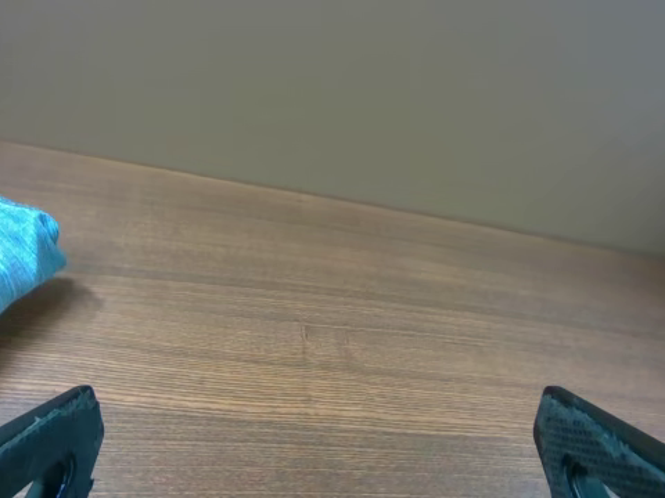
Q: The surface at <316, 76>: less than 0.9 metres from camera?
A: yes
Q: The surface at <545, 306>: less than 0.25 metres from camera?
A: no
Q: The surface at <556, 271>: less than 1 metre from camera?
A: yes
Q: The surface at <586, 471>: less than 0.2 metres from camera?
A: yes
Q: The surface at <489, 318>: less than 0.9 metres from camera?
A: yes
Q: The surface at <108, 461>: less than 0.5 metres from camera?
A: yes
